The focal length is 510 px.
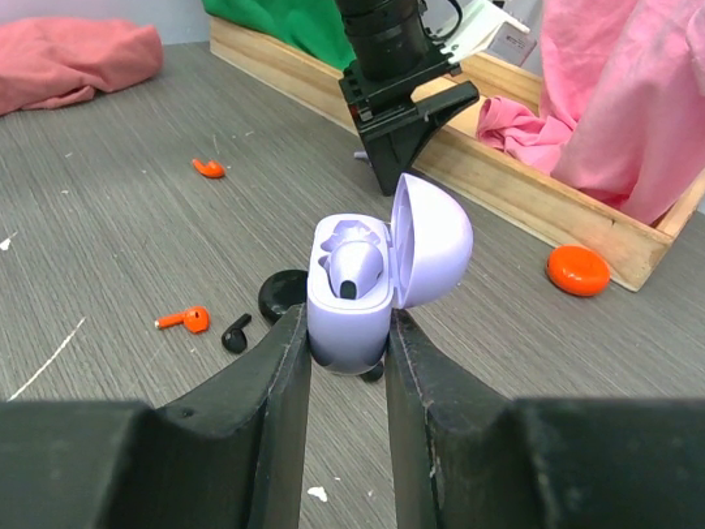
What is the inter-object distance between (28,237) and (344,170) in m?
0.27

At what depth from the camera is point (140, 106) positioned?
0.53 meters

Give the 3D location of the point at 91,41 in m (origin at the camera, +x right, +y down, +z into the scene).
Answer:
(-0.279, -0.239, 0.541)

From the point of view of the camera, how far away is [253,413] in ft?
0.24

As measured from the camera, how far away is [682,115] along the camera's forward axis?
340mm

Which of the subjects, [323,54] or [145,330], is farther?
[323,54]

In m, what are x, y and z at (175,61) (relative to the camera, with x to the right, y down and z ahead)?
(-0.216, -0.247, 0.617)

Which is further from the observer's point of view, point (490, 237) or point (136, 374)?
point (490, 237)

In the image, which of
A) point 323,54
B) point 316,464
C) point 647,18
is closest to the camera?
point 316,464

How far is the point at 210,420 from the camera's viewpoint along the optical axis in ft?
0.23

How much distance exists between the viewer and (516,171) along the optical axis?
443mm

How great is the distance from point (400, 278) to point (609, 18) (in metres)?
0.52

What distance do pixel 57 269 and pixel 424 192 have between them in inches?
12.33

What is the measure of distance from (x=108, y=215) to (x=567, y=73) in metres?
0.49

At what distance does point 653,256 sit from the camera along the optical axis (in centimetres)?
39.7

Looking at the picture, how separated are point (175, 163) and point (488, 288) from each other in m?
0.29

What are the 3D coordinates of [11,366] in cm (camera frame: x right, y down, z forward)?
(-19.4, 5.8, 28.9)

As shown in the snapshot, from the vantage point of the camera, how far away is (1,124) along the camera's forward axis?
18.30 inches

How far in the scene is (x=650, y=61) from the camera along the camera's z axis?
1.134 feet

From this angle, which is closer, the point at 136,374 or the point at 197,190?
the point at 136,374

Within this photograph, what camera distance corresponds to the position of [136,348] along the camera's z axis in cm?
31.1

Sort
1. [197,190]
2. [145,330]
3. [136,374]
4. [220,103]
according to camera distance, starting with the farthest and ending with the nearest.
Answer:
1. [220,103]
2. [197,190]
3. [145,330]
4. [136,374]

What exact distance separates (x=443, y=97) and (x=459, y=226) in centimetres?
31.5
